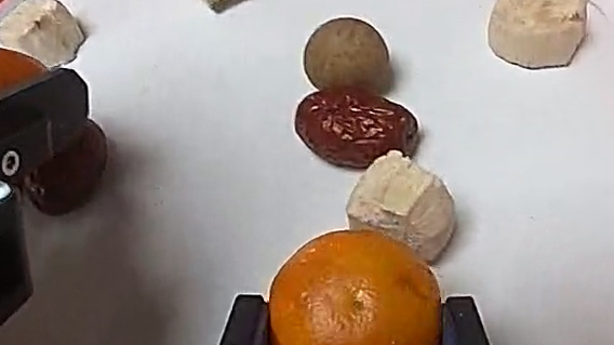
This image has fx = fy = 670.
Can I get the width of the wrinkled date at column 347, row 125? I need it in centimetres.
approximately 1.9 centimetres
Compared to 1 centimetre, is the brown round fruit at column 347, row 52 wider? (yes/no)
yes
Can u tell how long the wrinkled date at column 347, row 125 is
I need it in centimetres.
approximately 3.1 centimetres
